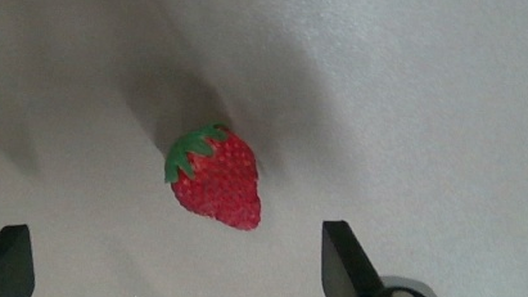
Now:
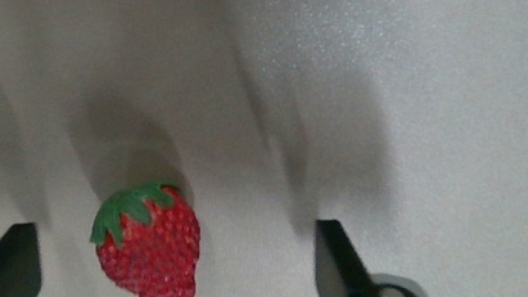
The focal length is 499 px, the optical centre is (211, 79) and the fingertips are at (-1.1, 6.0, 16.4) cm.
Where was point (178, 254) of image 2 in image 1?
[241, 175]
